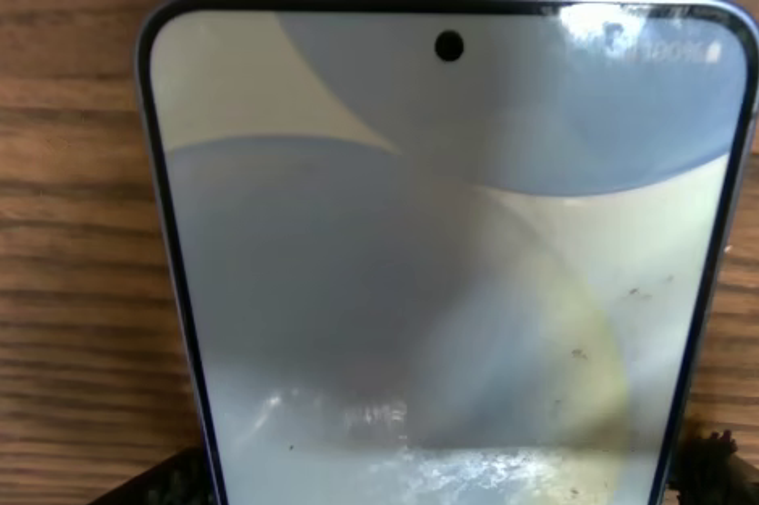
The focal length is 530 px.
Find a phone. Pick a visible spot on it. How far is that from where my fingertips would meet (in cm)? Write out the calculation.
Where the fingertips would meet: at (428, 477), depth ≈ 9.5 cm
Phone: at (449, 166), depth ≈ 6.6 cm
Ahead = object depth − fingertip depth = 6.6 − 9.5 = -2.9 cm
Right of the fingertips ≈ 0.3 cm
Down from the fingertips ≈ -4.9 cm
Distance = √(ahead² + right² + down²) = √((-2.9)² + 0.3² + (-4.9)²) = 5.7 cm
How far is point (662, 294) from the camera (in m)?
0.07
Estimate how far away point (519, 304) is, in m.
0.07
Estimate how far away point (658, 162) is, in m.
0.07
